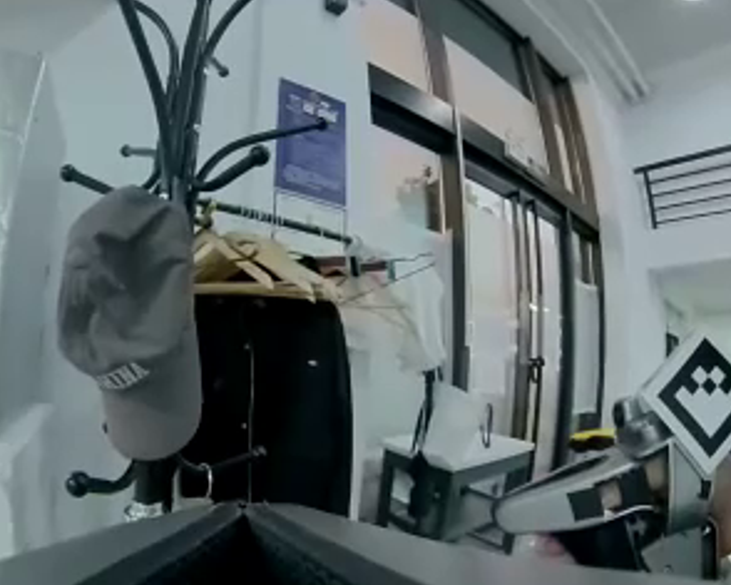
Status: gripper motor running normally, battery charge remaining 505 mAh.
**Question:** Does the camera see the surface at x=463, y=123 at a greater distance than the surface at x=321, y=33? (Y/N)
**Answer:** Y

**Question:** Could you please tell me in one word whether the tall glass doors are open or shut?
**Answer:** Shut

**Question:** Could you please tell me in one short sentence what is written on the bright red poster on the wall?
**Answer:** The poster on the wall is actually blue or purple rather than red, and its text is too blurry to read.

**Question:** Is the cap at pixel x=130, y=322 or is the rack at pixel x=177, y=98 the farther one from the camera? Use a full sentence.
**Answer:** From the camera's viewpoint, the farther of the cap at pixel x=130, y=322 and the rack at pixel x=177, y=98 is the rack.

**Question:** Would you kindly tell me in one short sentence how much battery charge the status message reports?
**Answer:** The status message reports 505 mAh of battery charge remaining.

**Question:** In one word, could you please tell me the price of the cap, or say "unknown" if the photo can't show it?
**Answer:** Unknown

